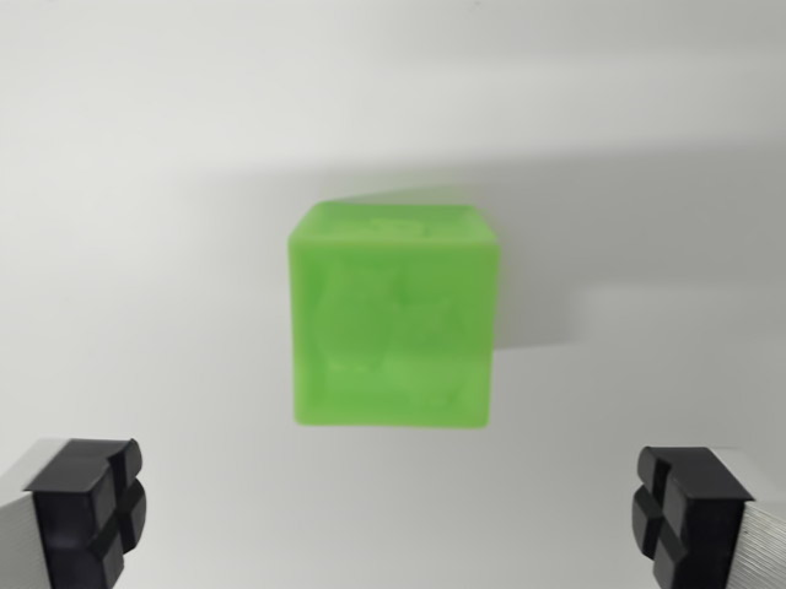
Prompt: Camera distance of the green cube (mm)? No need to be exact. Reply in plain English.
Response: It's roughly 164mm from the lens.

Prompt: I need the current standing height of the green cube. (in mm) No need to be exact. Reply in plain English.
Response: I'd say 53mm.

